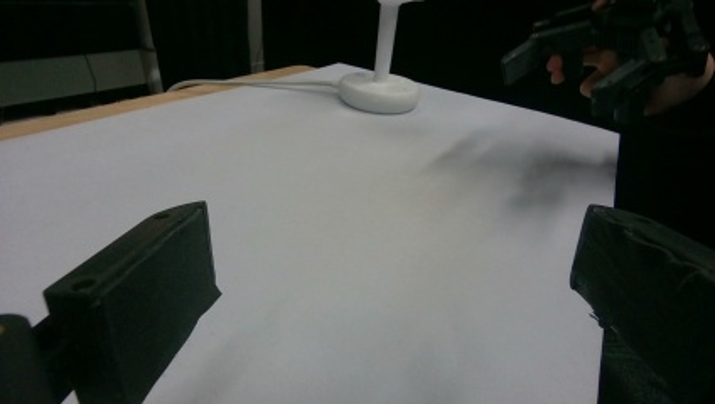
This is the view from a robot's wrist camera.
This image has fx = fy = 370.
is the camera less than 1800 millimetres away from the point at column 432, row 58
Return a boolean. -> True
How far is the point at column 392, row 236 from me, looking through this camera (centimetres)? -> 27.4
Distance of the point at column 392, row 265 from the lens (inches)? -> 9.7
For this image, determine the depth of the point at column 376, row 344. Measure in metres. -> 0.194
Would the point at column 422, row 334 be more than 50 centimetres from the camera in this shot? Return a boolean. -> False
